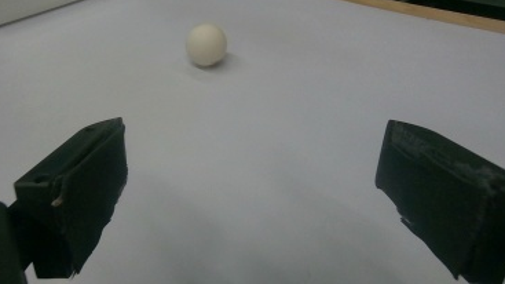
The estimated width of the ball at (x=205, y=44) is thirty-seven millimetres.
